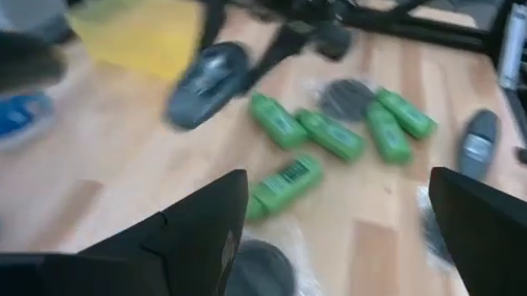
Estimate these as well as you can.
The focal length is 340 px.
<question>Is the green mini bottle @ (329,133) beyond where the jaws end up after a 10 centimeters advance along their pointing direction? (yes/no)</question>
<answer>yes</answer>
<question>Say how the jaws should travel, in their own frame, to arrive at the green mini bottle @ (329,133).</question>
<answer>1.0 centimeters right / 10.5 centimeters down / 29.5 centimeters forward</answer>
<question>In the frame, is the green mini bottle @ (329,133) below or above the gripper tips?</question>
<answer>above</answer>
